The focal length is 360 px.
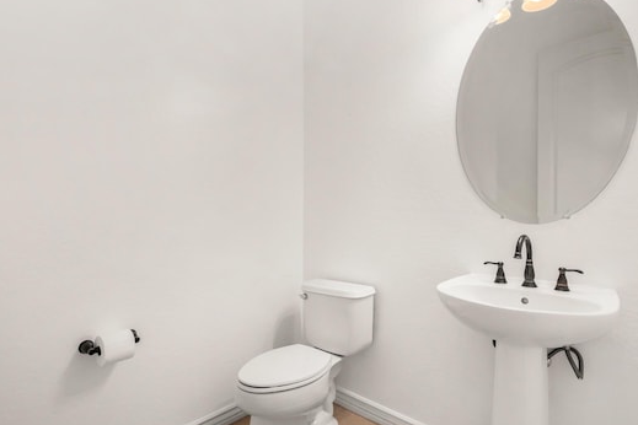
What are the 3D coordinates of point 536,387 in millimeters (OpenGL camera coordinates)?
(705, -568, -1207)

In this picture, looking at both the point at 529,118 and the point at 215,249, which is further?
the point at 215,249

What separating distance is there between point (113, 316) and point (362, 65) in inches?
64.3

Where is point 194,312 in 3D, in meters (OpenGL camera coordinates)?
(-0.58, -0.47, -1.71)

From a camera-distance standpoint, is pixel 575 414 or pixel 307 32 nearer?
pixel 575 414

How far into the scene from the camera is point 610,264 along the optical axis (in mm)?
1242

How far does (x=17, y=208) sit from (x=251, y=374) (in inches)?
41.1

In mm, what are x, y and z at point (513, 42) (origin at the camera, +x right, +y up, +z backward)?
(755, 664, -1424)

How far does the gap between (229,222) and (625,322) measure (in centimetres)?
161

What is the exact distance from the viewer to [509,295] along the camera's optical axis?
133cm

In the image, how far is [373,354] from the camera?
189 centimetres

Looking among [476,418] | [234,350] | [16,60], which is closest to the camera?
[16,60]

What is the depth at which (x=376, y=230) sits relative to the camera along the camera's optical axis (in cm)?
185

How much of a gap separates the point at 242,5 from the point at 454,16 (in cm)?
105

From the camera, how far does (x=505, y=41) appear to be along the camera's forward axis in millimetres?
1439

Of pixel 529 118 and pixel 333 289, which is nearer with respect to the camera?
pixel 529 118

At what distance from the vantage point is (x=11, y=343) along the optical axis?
123cm

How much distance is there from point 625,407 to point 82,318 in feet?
6.32

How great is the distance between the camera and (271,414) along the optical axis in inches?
55.5

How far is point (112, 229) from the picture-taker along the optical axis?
145 centimetres

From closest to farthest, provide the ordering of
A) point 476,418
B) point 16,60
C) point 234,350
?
point 16,60 → point 476,418 → point 234,350

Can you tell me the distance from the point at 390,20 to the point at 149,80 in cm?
115

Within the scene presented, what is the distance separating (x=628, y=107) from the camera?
120cm
